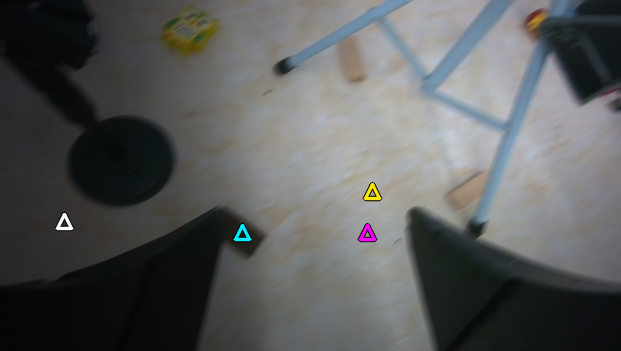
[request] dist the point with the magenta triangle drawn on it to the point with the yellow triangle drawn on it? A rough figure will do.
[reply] 6 cm.
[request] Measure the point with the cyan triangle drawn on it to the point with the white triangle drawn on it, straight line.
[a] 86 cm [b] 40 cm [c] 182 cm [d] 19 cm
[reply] d
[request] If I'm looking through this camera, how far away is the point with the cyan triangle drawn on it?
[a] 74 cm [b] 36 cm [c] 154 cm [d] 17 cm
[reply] b
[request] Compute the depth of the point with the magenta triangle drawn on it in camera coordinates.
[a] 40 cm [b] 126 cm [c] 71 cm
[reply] a
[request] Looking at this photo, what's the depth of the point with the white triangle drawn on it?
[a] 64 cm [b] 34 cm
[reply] b
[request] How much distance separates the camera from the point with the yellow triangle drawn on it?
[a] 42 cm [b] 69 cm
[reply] a
